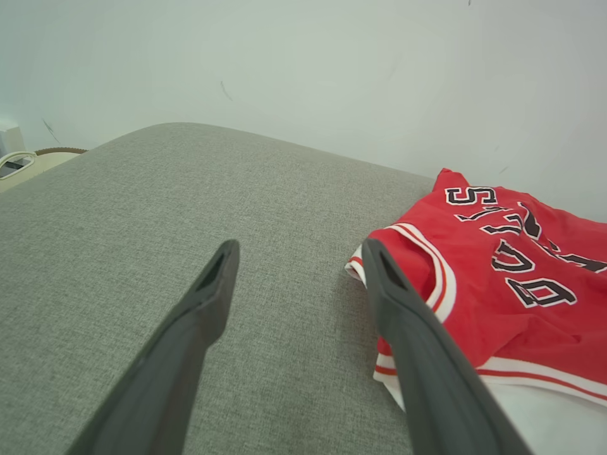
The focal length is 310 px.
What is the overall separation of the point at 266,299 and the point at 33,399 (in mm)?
125

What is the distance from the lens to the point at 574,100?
496 mm

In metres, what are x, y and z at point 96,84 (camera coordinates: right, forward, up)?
(-0.416, 0.593, 0.286)

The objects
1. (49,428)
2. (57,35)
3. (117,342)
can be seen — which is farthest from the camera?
(57,35)

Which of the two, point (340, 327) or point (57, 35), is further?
point (57, 35)

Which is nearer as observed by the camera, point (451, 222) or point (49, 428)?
point (49, 428)

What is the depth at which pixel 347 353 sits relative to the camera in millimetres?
181

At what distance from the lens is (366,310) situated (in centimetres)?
20.4

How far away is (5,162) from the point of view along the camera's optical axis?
2.132ft

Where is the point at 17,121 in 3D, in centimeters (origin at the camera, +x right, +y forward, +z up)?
(-65.2, 65.9, 24.1)

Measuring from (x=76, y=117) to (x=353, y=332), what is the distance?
744mm

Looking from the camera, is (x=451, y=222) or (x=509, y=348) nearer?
(x=509, y=348)

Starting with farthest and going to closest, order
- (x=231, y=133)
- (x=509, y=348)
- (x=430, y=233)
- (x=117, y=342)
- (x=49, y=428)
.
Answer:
(x=231, y=133), (x=430, y=233), (x=509, y=348), (x=117, y=342), (x=49, y=428)

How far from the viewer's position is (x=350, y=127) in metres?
0.57

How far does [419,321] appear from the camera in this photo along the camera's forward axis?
0.07 metres

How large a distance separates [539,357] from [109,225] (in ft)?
0.98

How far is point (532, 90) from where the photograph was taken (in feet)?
1.64

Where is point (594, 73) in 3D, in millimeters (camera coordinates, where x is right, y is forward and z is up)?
(456, 472, 241)

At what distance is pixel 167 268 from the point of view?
0.20 metres

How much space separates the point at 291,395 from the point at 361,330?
0.185ft

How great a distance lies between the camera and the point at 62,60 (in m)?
0.58

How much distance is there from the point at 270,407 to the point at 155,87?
2.032ft

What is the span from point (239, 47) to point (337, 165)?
31.7 cm
